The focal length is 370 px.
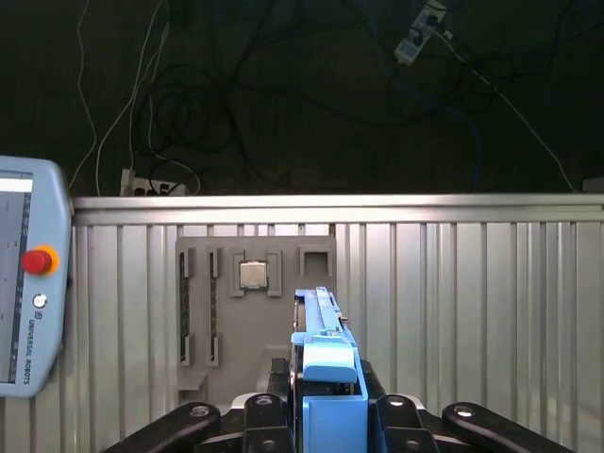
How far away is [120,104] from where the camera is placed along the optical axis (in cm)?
133.3

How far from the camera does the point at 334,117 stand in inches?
52.40

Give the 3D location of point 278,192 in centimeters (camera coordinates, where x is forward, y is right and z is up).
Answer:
(133.4, -8.3, 14.0)

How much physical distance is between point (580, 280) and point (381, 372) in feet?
0.961

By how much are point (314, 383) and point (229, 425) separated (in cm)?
3.3

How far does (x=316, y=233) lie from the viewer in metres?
0.488

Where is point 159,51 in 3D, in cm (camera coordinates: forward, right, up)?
(133.0, -51.4, 64.7)

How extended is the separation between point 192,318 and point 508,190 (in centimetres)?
126.4

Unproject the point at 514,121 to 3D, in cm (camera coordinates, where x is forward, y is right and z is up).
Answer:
(133.4, 76.8, 39.8)

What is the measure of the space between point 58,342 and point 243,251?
0.836ft

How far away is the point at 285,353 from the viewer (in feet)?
1.568

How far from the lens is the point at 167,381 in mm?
491

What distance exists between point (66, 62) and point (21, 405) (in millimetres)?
1286

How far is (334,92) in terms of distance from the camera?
132.9 cm

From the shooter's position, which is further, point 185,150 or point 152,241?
point 185,150

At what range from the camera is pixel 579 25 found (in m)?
1.327

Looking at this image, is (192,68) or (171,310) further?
(192,68)

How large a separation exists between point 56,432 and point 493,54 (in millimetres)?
1595

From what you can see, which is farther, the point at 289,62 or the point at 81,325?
the point at 289,62

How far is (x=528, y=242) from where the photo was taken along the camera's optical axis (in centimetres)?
49.2

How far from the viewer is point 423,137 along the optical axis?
4.380ft
